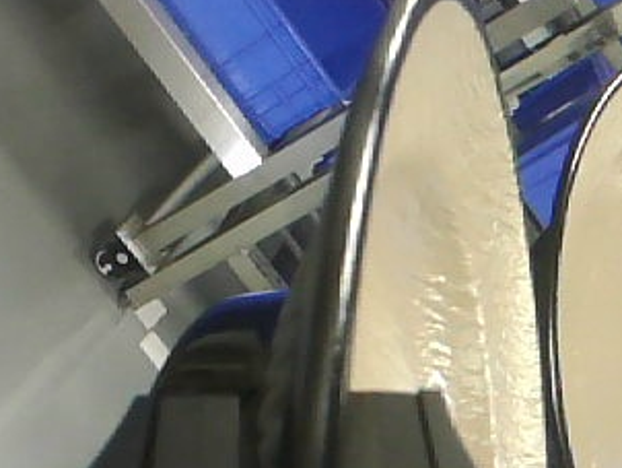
Tell me the distance between the spot at (58,50) and the spot at (77,62). Answer in centimeters. -> 4 cm
Need depth of the spot at (101,114) from the camera. Answer in centimeters. -> 180 cm
Depth to the spot at (77,62), please. Answer in centimeters. -> 180 cm
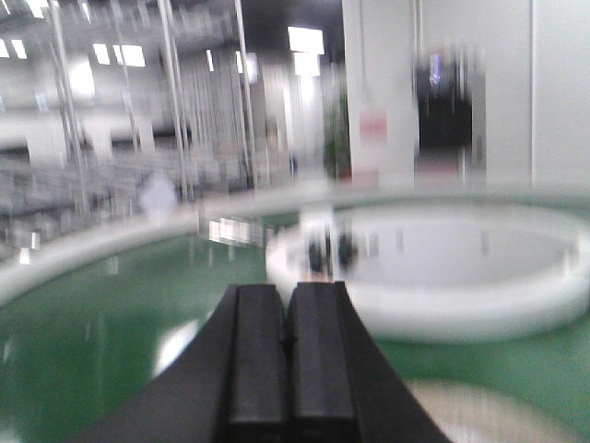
Tell me the distance between the spot at (564,344) and the spot at (92,403). Answer in centimeters. -> 51 cm
Need depth of the spot at (269,390) from the camera. Answer in centimeters. -> 8 cm
Depth to the spot at (92,403), please. Answer in centimeters. -> 45 cm
